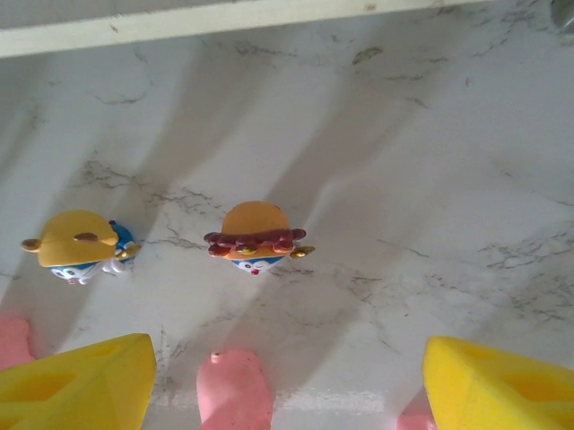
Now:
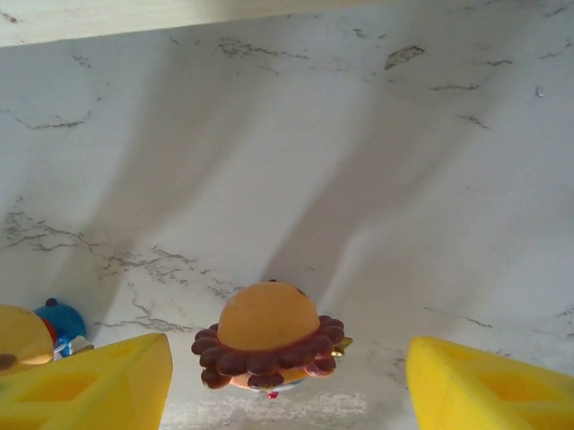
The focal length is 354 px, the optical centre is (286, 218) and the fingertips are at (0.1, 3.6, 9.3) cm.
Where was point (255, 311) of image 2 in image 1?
[244, 212]
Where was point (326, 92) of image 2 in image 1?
[309, 80]
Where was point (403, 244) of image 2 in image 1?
[362, 191]
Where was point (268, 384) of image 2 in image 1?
[248, 250]
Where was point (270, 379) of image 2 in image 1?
[249, 247]
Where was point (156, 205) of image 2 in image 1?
[186, 158]
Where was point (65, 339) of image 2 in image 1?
[122, 243]
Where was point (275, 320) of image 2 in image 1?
[256, 217]
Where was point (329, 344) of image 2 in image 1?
[290, 233]
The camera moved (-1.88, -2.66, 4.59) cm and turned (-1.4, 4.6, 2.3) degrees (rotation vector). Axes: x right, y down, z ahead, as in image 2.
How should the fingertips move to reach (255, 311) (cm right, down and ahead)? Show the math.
In image 1: (244, 212)
Lens distortion: small
Without the rotation = (244, 212) rotated by (1.4, -4.6, -2.3) degrees = (214, 205)
Parallax in y = 205 - 311 = -106 px
Pixels from centre = 205 - 218 = -13 px
Depth = (focal length × move down - pixels from centre × move ahead) / parallax = (354 × (-2.66) - (-13) × 4.59) / (-106) = (-941.64 - (-59.67)) / (-106) = -881.97 / (-106) = 8.3 cm
Right of the camera = (x - centre x) × depth / focal length = (255 - 286) × 8.3 / 354 = -0.7 cm
Down from the camera = (y - centre y) × depth / focal length = (311 - 218) × 8.3 / 354 = 2.2 cm
From the fingertips = (right, down, depth) - fingertips = (-0.7, 2.2, 8.3) - (0.1, 3.6, 9.3) = (-0.8, -1.4, -1.0) cm
Between the fingers? maybe
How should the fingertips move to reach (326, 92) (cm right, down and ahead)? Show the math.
In image 1: (309, 80)
Lens distortion: small
Without the rotation = (309, 80) rotated by (1.4, -4.6, -2.3) degrees = (275, 70)
Parallax in x = 275 - 326 = -51 px
Pixels from centre = 275 - 286 = -11 px
Depth = (focal length × move right - pixels from centre × move ahead) / parallax = (354 × (-1.88) - (-11) × 4.59) / (-51) = (-665.52 - (-50.49)) / (-51) = -615.03 / (-51) = 12.1 cm
Right of the camera = (x - centre x) × depth / focal length = (326 - 286) × 12.1 / 354 = 1.4 cm
Down from the camera = (y - centre y) × depth / focal length = (92 - 218) × 12.1 / 354 = -4.3 cm
From the fingertips = (right, down, depth) - fingertips = (1.4, -4.3, 12.1) - (0.1, 3.6, 9.3) = (1.3, -7.9, 2.8) cm
Between the fingers? no
